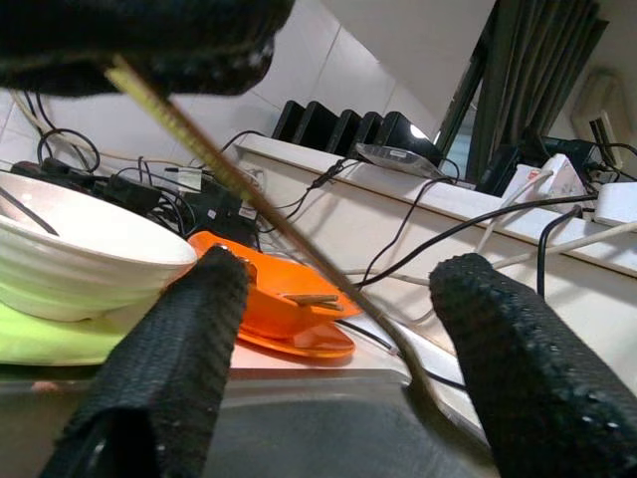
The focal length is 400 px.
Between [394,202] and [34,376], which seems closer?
[34,376]

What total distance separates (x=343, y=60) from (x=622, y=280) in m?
0.875

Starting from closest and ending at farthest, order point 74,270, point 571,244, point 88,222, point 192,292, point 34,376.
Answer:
point 192,292 → point 34,376 → point 74,270 → point 88,222 → point 571,244

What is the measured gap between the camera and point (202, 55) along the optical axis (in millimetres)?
78

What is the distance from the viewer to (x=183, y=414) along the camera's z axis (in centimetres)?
5.9

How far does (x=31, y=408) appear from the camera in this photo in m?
0.193

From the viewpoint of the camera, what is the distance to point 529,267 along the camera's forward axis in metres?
0.478

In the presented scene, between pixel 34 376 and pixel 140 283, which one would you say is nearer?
pixel 34 376

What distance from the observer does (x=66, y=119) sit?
2.412 ft

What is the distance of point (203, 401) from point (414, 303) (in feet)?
1.749

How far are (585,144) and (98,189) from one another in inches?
26.35

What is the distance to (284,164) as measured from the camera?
2.782ft

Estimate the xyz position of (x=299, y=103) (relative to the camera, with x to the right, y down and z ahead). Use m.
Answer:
(-0.049, -0.339, 1.027)

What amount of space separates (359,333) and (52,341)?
15.27 inches

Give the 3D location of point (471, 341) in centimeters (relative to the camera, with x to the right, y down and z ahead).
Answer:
(3.1, 2.2, 8.2)

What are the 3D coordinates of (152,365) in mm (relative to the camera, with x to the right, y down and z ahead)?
(-25, 20, 60)

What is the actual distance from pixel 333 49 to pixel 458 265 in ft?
3.515

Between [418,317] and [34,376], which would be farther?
[418,317]

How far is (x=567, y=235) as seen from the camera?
0.427 meters

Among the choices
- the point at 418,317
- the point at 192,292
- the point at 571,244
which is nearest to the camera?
the point at 192,292

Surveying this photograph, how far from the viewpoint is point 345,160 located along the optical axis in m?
0.686

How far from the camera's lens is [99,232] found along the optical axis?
0.325 metres

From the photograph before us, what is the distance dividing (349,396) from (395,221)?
32.0cm
